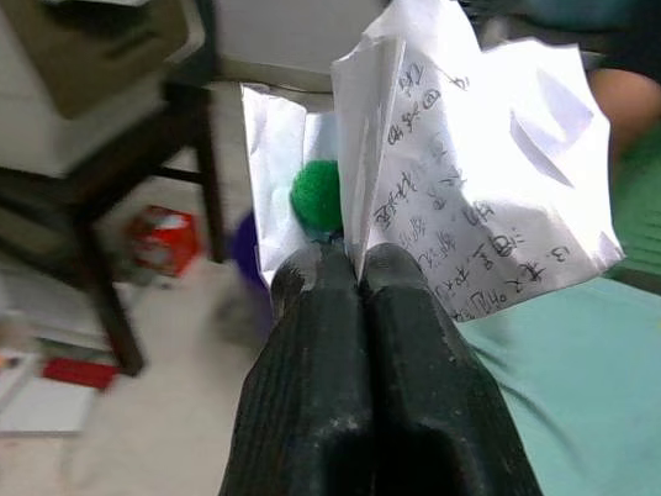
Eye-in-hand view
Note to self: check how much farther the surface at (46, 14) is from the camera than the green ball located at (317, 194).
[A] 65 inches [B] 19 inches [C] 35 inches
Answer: [B]
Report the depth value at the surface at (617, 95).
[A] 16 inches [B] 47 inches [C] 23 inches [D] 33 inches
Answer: [D]
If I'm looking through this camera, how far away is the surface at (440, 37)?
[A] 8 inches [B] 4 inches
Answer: [B]
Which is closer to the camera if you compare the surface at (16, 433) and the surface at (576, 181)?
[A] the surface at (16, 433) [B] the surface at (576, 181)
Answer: [B]
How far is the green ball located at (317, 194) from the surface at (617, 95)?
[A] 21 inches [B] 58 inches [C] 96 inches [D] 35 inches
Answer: [D]
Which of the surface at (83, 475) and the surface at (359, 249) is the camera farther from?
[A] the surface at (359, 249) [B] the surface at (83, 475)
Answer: [B]
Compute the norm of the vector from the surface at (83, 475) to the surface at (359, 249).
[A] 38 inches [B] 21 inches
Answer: [A]
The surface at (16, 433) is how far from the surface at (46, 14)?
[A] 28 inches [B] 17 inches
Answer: [A]
